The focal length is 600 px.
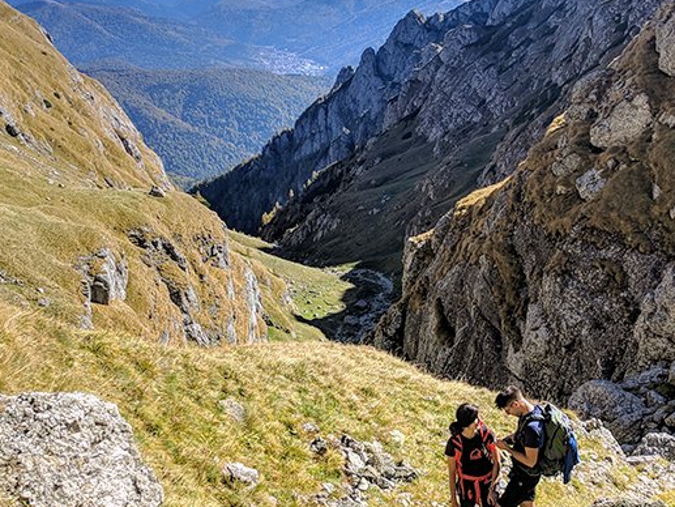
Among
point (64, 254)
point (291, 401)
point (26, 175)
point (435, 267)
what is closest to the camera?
point (291, 401)

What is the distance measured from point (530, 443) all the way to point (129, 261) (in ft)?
184

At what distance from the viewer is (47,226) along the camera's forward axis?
54.3 metres

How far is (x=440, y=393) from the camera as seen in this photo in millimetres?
21453

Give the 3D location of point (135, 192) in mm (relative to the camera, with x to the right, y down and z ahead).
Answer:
(-26306, -8412, 82939)

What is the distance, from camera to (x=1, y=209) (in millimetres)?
54364

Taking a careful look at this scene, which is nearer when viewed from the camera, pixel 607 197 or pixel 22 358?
pixel 22 358

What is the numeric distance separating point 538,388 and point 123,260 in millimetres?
39604

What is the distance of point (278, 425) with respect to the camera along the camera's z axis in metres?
15.2

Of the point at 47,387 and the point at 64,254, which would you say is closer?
the point at 47,387

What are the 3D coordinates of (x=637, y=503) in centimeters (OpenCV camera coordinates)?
(717, 590, 1383)

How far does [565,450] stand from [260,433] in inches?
282

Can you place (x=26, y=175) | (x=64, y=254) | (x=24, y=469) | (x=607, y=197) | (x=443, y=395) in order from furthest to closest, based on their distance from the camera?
(x=26, y=175) > (x=64, y=254) > (x=607, y=197) > (x=443, y=395) > (x=24, y=469)

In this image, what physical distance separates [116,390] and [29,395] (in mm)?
4595

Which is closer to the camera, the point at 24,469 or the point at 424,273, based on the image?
the point at 24,469

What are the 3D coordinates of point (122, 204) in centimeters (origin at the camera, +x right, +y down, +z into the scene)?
(-2408, -589, 7155)

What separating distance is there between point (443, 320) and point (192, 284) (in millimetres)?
30572

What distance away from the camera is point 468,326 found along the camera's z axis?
171ft

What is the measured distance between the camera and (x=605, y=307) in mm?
38714

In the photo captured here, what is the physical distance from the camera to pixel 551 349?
41465 millimetres

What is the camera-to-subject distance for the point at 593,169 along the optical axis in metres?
44.6

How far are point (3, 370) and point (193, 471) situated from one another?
3705 mm

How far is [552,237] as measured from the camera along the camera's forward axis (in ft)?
147
